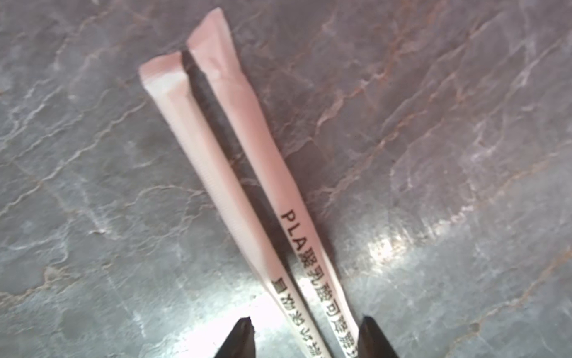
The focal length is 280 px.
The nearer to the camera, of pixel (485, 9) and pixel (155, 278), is pixel (485, 9).
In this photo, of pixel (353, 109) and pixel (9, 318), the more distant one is pixel (9, 318).
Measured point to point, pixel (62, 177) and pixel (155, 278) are 4.9 cm apart.
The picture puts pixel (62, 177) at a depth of 10.9 cm.
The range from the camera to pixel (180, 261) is 11.5 cm.
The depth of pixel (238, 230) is 11.1 cm.
